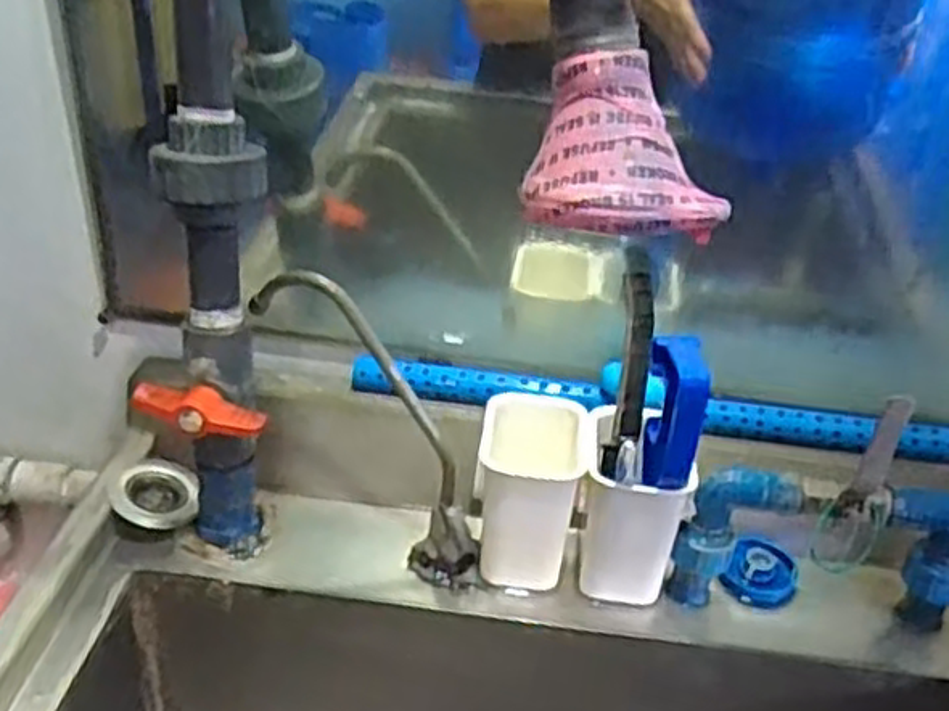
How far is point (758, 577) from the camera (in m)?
0.723
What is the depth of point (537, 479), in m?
0.667
